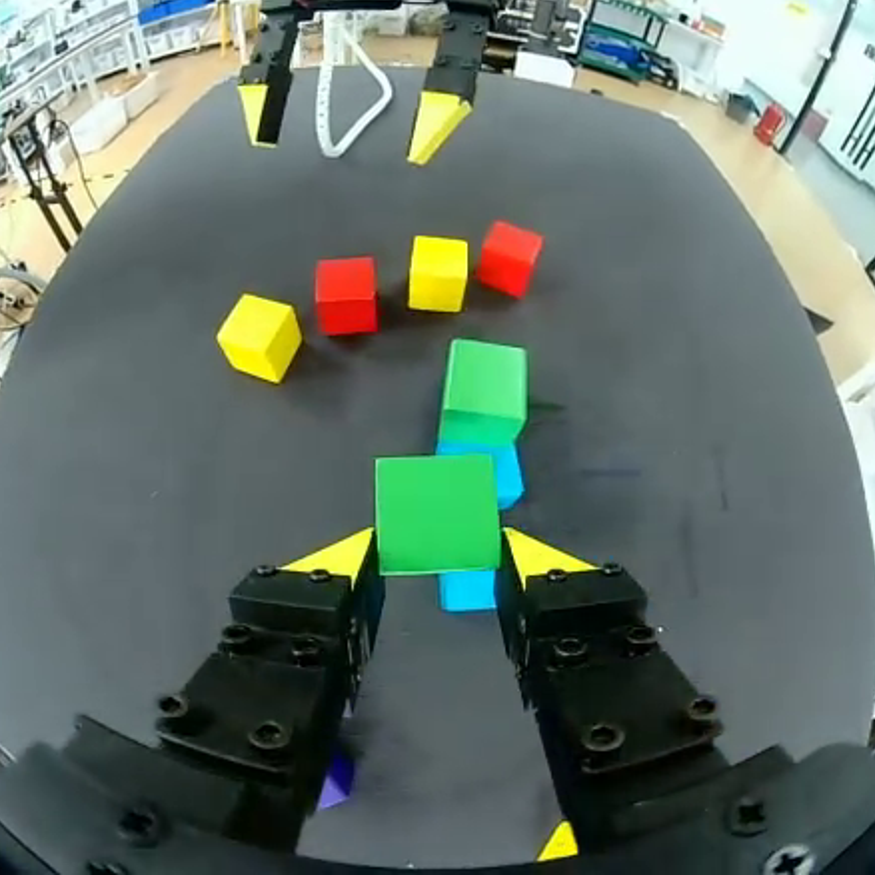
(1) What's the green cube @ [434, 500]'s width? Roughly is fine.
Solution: About 29 millimeters across.
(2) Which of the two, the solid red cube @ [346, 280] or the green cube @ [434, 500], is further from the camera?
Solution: The solid red cube is further away.
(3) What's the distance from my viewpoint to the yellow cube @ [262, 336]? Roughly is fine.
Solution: Approximately 185 millimeters.
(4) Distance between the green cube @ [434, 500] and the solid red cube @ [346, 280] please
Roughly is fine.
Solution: ~147 millimeters
